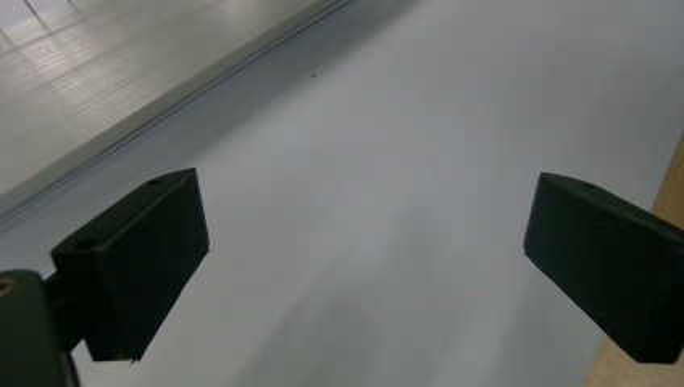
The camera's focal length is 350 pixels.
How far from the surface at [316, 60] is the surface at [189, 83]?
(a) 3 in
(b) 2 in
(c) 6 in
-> a
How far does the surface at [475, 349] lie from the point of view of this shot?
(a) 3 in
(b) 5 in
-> b
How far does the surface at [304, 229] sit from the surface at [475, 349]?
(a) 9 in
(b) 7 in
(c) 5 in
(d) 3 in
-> d
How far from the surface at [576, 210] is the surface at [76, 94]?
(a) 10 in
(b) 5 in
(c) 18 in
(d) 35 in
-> a
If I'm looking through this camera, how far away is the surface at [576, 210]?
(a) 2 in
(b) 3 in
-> b
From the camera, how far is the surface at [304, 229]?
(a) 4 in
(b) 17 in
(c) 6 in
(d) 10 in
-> c
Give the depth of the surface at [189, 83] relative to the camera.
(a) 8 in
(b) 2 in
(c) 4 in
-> a
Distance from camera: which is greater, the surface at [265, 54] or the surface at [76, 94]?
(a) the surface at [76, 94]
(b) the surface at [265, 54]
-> b
